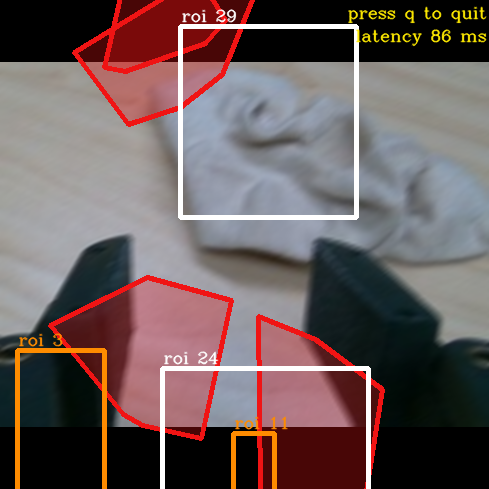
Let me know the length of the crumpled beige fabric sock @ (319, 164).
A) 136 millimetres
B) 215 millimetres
A
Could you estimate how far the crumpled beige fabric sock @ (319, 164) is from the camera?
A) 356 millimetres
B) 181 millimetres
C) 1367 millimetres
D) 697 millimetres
B
